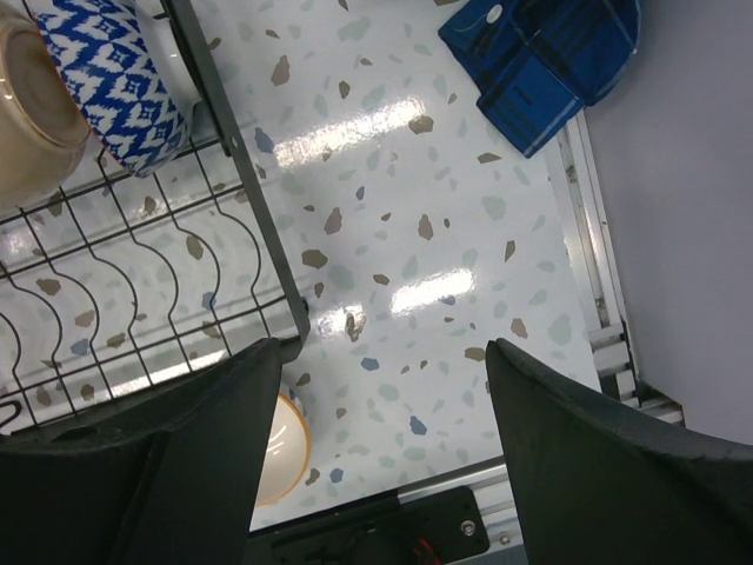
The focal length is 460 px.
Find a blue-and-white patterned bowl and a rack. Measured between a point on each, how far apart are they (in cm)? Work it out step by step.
Blue-and-white patterned bowl: at (100, 41), depth ≈ 23.8 cm
Rack: at (137, 281), depth ≈ 38.2 cm
Gap across the image ≈ 13.6 cm
Depth gap = 38.2 - 23.8 = 14.4 cm
Straight-line distance = sqrt(gap across the image^2 + depth gap^2) = sqrt(13.6^2 + 14.4^2) = 19.8 cm
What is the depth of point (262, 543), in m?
0.439
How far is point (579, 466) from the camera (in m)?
0.078
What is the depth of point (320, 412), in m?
0.413
